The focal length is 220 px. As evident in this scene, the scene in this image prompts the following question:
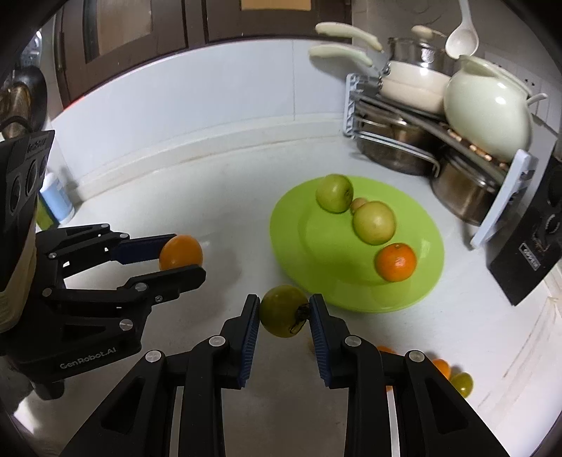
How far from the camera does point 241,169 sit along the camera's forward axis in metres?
0.381

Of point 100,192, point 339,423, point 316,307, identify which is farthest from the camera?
point 100,192

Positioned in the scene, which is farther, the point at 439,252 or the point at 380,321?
the point at 439,252

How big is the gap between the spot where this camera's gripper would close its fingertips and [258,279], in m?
0.098

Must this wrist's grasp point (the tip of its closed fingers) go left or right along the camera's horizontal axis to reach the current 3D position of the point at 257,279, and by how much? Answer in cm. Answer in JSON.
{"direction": "left", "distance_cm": 2.9}

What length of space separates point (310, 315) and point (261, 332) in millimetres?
94

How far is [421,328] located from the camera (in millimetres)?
173

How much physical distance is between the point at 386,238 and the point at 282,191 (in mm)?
174

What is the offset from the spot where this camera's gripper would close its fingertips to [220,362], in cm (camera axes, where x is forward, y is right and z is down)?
(-6.0, -2.5, 0.9)

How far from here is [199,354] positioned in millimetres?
67

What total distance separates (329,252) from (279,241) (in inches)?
2.27

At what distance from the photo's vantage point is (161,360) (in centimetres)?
6.2

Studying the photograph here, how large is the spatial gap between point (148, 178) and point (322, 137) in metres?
0.414

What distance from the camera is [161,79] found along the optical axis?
28.6cm

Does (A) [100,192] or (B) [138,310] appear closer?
(B) [138,310]

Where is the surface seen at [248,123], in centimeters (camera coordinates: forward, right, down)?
(41.9, -7.8, -25.7)

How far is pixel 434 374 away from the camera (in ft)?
0.171

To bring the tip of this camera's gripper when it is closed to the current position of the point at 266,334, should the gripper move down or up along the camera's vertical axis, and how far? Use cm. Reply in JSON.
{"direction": "down", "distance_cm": 4.7}

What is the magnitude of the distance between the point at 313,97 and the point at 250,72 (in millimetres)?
155

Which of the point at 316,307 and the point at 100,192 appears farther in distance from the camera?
the point at 100,192

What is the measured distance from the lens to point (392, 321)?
0.602 feet

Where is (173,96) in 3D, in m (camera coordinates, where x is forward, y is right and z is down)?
(0.324, -0.225, -0.294)

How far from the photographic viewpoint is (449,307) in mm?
184

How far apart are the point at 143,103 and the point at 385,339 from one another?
553 millimetres

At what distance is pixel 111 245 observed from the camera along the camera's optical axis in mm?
119

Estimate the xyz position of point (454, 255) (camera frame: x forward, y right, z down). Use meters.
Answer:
(0.231, 0.234, 0.019)

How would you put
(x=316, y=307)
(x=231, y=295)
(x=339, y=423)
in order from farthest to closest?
(x=231, y=295) → (x=339, y=423) → (x=316, y=307)
